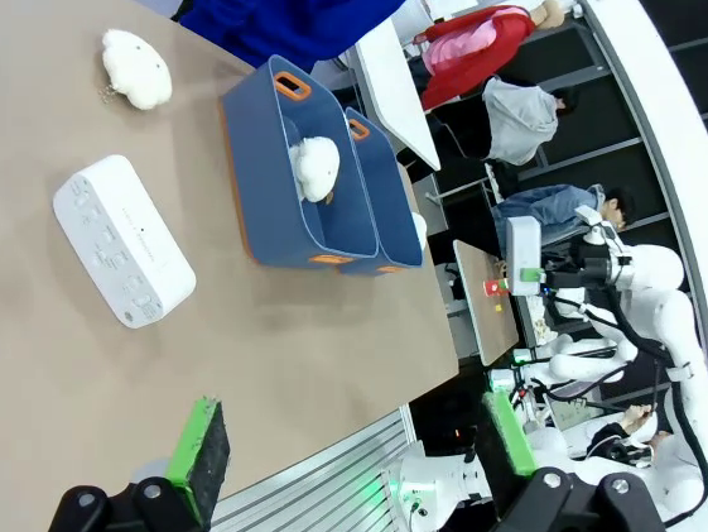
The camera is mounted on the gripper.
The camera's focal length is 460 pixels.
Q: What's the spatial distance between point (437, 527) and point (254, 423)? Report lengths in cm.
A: roughly 74.4 cm
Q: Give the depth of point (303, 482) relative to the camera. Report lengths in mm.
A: roughly 722 mm
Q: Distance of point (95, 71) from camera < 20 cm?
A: no
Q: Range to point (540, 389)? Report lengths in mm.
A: roughly 2211 mm
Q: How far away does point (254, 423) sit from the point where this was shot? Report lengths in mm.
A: roughly 472 mm
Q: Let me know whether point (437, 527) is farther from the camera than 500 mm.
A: yes
